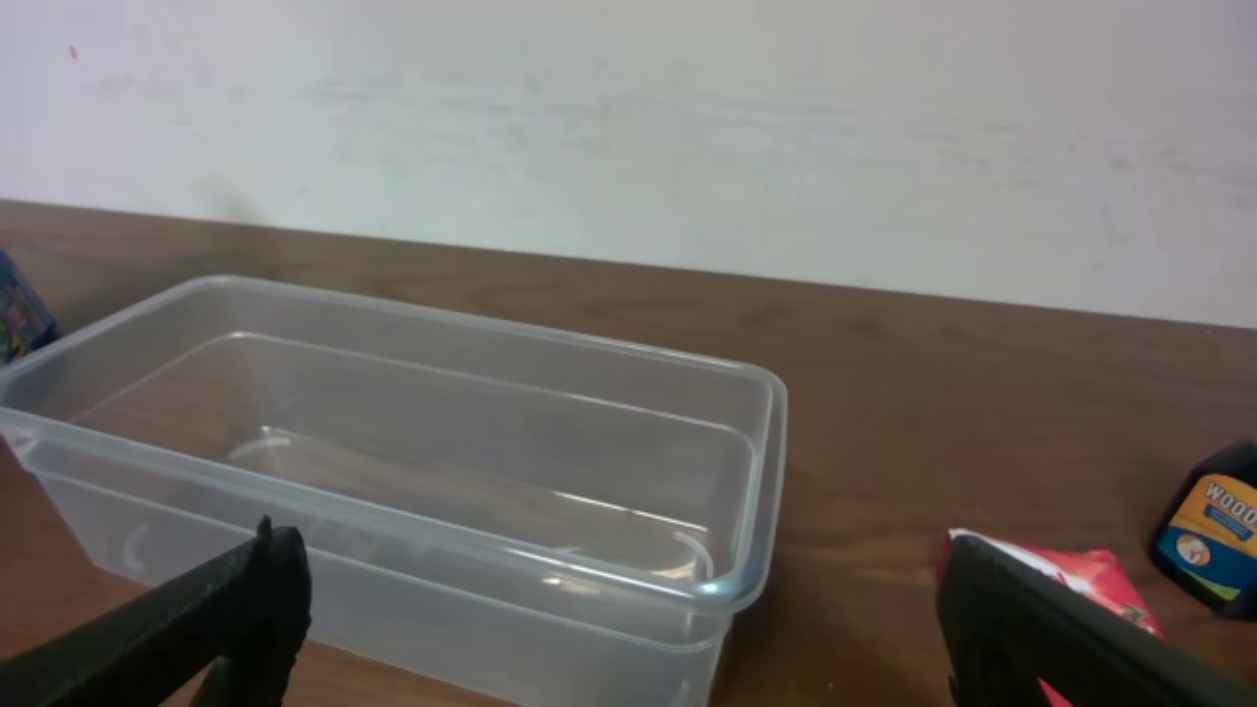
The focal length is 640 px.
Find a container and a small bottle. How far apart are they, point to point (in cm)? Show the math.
Container: pixel (521, 472), depth ≈ 34.7 cm
Small bottle: pixel (1202, 546), depth ≈ 29.4 cm
Gap across the image ≈ 32.6 cm
Depth gap = 34.7 − 29.4 = 5.3 cm
Distance = √(gap across the image² + depth gap²) = √(32.6² + 5.3²) = 33.0 cm
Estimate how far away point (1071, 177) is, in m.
0.512
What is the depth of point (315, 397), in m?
0.358
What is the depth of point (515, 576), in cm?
19.6
